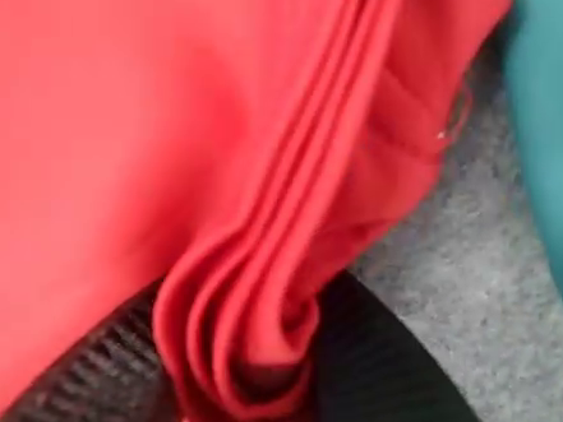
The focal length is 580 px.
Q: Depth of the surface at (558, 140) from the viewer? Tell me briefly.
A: 90 mm or so.
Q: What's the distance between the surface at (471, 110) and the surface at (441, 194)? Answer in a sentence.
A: That's roughly 17 mm.
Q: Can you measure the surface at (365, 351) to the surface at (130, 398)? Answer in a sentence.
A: My estimate is 39 mm.
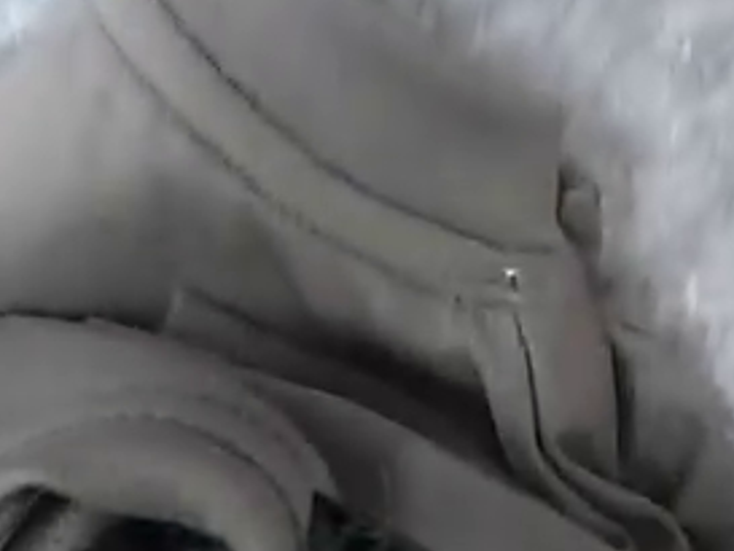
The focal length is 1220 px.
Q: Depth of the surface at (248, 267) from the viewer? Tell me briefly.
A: 161 mm or so.
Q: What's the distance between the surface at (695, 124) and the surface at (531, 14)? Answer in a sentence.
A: That's roughly 28 mm.
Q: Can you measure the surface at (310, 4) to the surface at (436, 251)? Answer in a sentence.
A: My estimate is 37 mm.
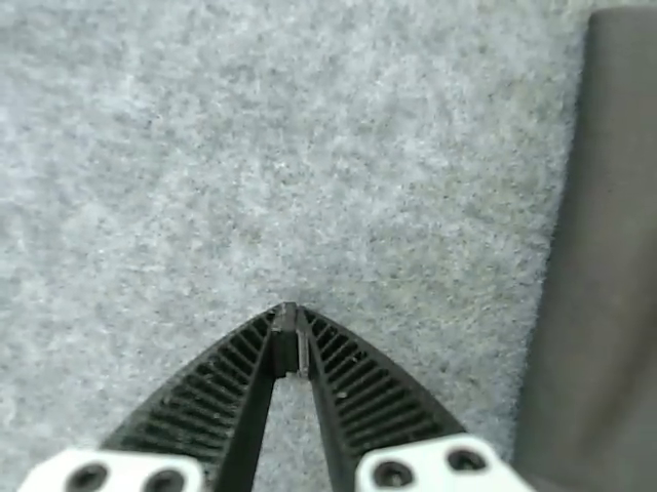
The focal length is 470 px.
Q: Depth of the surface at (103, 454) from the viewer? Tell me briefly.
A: 73 mm or so.
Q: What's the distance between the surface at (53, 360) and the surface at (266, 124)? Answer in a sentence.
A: That's roughly 85 mm.
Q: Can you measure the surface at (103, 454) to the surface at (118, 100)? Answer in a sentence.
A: My estimate is 84 mm.
